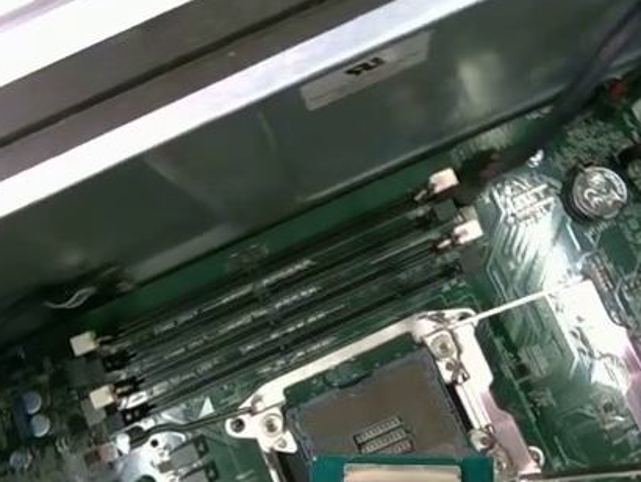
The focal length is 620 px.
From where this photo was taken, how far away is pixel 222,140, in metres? 0.136
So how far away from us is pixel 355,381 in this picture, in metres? 0.230
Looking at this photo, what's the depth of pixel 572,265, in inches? 9.2
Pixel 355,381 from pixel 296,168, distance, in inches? 3.5
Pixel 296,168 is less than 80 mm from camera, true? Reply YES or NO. NO
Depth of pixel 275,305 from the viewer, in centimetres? 23.7
